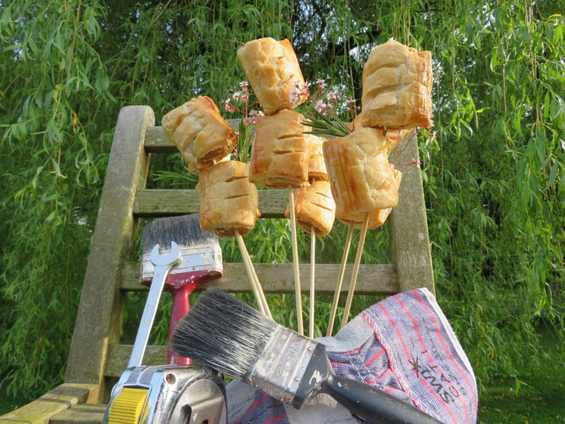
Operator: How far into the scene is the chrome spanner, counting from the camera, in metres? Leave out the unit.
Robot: 0.649
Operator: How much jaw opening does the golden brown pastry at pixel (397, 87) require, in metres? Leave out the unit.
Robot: 0.046
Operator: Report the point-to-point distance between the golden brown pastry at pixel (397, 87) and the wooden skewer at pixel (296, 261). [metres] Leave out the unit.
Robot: 0.143
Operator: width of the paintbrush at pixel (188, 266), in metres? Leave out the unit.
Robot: 0.073
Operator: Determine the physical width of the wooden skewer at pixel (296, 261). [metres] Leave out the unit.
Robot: 0.003
